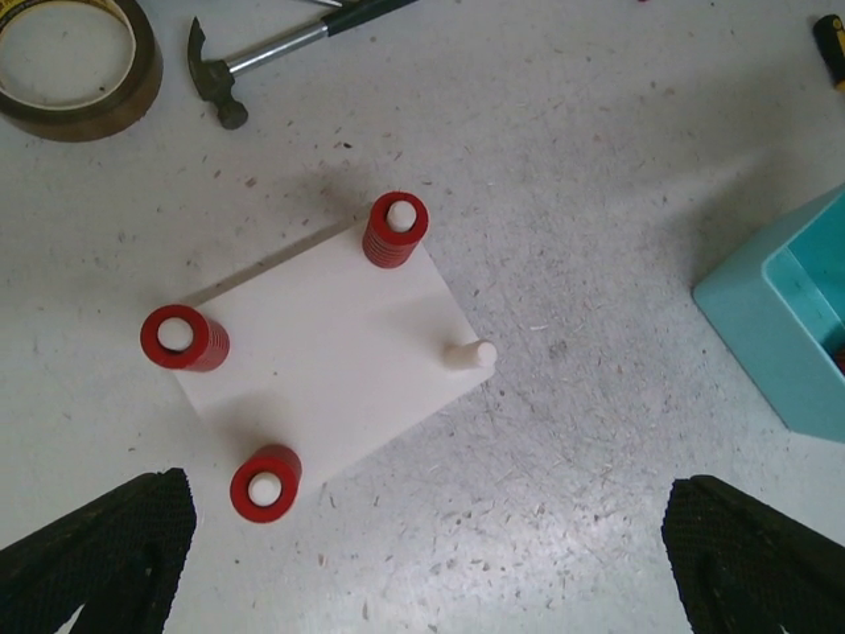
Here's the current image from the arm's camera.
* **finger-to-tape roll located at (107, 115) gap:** 30.1 centimetres
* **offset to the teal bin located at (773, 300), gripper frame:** right: 20.4 centimetres / down: 4.9 centimetres / forward: 21.5 centimetres
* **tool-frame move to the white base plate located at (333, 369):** left: 5.8 centimetres / down: 7.9 centimetres / forward: 18.2 centimetres
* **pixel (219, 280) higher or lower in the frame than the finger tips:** higher
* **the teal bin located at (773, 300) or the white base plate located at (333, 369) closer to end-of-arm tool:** the white base plate
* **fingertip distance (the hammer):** 30.3 centimetres
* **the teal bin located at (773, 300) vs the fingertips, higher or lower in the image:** higher
